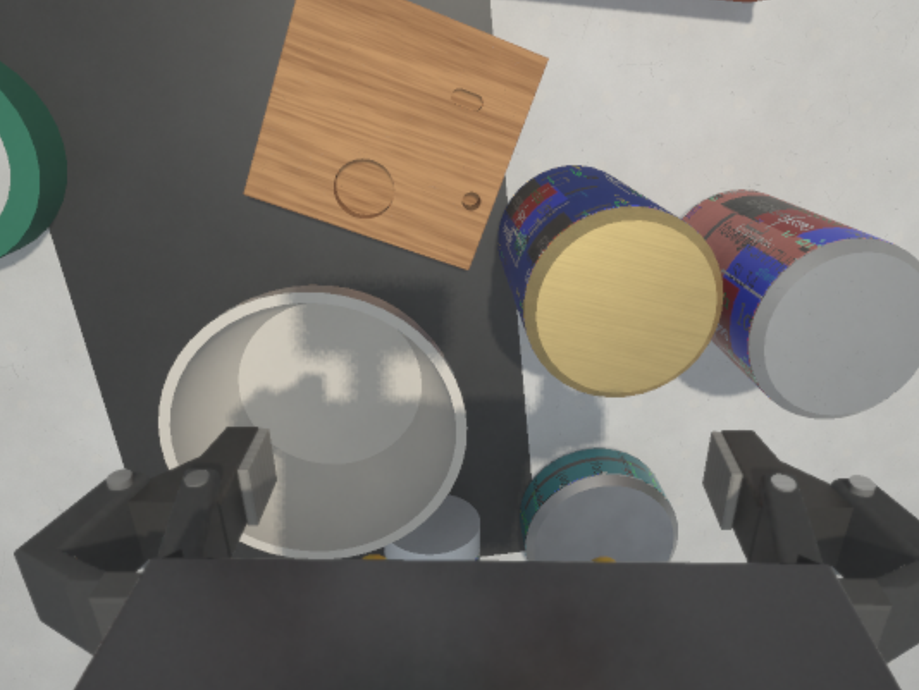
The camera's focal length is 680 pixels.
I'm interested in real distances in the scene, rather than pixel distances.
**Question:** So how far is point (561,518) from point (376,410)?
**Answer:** 0.115 meters

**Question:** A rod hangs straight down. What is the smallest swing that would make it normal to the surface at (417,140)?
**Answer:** 0°

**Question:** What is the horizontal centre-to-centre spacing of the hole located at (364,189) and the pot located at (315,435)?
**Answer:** 0.108 meters

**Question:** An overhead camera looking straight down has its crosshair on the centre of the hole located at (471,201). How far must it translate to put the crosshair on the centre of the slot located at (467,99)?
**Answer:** 0.046 meters

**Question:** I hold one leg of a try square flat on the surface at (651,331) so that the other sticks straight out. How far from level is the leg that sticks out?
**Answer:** 90°

